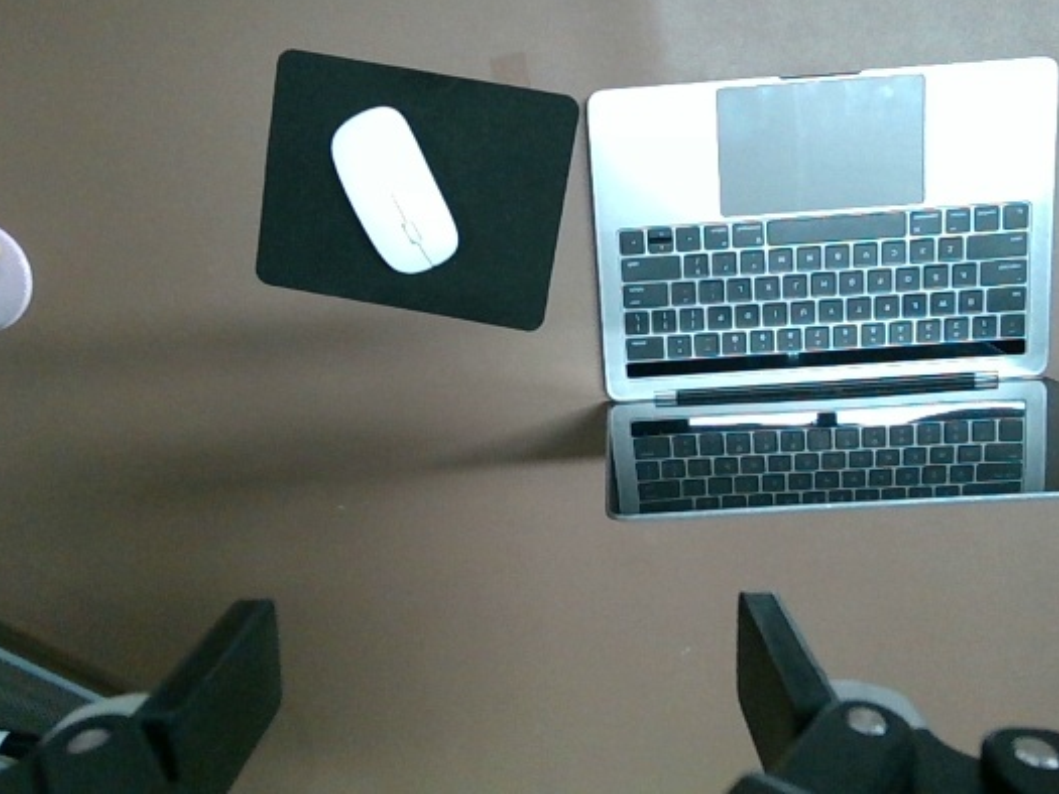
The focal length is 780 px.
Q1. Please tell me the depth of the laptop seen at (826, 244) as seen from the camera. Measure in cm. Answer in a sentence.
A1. The distance between the lens and the laptop seen at (826, 244) is 52.3 cm.

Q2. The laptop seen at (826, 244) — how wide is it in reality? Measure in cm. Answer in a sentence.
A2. The breadth of the laptop seen at (826, 244) is about 30.2 cm.

